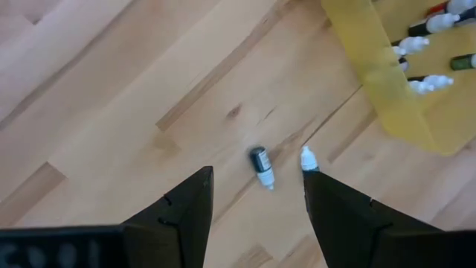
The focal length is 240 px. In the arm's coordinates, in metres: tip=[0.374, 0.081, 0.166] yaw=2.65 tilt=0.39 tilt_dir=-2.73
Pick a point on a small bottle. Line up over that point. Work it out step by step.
Small bottle: pixel (258, 155)
Spot straight below the gripper: (214, 148)
Offset right in the image: about 0.044 m
Offset up in the image: about -0.007 m
Image right, in the arm's axes = (cos(yaw), sin(yaw)) = (cos(2.65), sin(2.65)) = (-0.882, 0.472)
Image up, in the arm's axes = (-sin(yaw), cos(yaw)) = (-0.472, -0.882)
Move = offset right * image right + offset up * image up = 0.044 * (-0.882, 0.472) + (-0.007) * (-0.472, -0.882) = (-0.036, 0.027) m
Target = tip + move = (0.374, 0.081) + (-0.036, 0.027) = (0.338, 0.108) m
Length of the move = sqrt((-0.036)^2 + 0.027^2) = 0.045 m
Lined up to begin with (within 0.02 m)? 0.045 >= 0.02, so no
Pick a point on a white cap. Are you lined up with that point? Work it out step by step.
White cap: pixel (442, 21)
Spot straight below the gripper: (214, 148)
Offset right in the image: about 0.236 m
Offset up in the image: about 0.133 m
Image right, in the arm's axes = (cos(yaw), sin(yaw)) = (cos(2.65), sin(2.65)) = (-0.882, 0.472)
Image up, in the arm's axes = (-sin(yaw), cos(yaw)) = (-0.472, -0.882)
Move = offset right * image right + offset up * image up = 0.236 * (-0.882, 0.472) + 0.133 * (-0.472, -0.882) = (-0.271, -0.006) m
Target = tip + move = (0.374, 0.081) + (-0.271, -0.006) = (0.103, 0.075) m
Length of the move = sqrt((-0.271)^2 + (-0.006)^2) = 0.271 m
Lined up (within 0.02 m)? 0.271 >= 0.02, so no
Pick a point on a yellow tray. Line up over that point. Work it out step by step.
Yellow tray: pixel (419, 121)
Spot straight below the gripper: (214, 148)
Offset right in the image: about 0.195 m
Offset up in the image: about 0.027 m
Image right, in the arm's axes = (cos(yaw), sin(yaw)) = (cos(2.65), sin(2.65)) = (-0.882, 0.472)
Image up, in the arm's axes = (-sin(yaw), cos(yaw)) = (-0.472, -0.882)
Move = offset right * image right + offset up * image up = 0.195 * (-0.882, 0.472) + 0.027 * (-0.472, -0.882) = (-0.185, 0.068) m
Target = tip + move = (0.374, 0.081) + (-0.185, 0.068) = (0.189, 0.149) m
Length of the move = sqrt((-0.185)^2 + 0.068^2) = 0.197 m
Lined up to begin with (within 0.02 m)? 0.197 >= 0.02, so no
